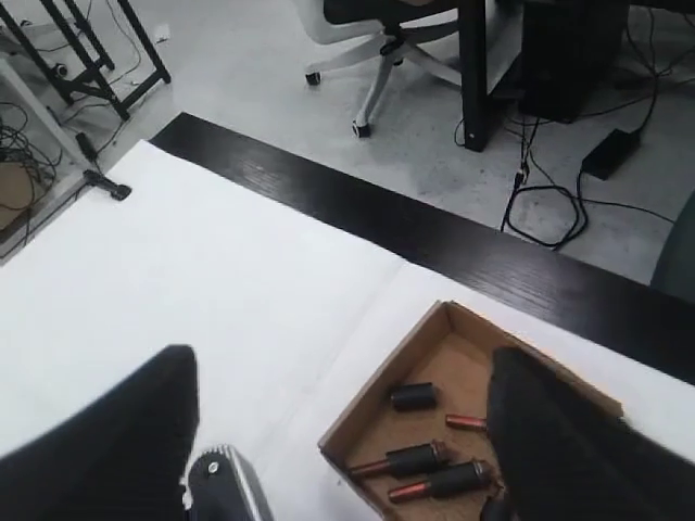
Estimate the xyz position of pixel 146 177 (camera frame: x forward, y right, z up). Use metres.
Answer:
(0.666, -0.255, 0.074)

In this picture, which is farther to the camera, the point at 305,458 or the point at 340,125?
the point at 340,125

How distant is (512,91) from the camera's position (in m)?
1.474

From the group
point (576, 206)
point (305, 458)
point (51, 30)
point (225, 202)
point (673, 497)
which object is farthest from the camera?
point (51, 30)

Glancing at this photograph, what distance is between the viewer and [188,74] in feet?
7.044

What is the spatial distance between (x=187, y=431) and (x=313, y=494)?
1.116 ft

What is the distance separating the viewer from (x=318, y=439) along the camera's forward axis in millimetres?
426

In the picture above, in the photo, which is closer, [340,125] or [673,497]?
[673,497]

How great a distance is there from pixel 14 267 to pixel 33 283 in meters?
0.043

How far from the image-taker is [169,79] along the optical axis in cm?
215.0

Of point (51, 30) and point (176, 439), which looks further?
point (51, 30)

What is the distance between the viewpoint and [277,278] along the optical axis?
0.530m

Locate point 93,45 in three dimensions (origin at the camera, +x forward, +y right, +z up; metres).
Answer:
(2.198, -1.049, 0.786)

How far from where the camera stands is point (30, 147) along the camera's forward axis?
1.940 metres

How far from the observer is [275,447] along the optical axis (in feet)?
1.407

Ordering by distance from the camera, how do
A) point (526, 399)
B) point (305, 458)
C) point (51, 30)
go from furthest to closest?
point (51, 30), point (305, 458), point (526, 399)

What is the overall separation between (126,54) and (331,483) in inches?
92.18

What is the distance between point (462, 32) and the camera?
4.233 feet

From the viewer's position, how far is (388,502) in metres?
0.387

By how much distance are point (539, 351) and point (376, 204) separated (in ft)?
0.769

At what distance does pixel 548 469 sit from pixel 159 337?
0.486 metres

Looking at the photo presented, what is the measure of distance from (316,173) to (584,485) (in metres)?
0.551

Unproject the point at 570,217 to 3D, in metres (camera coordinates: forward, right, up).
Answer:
(1.364, 0.561, 0.050)
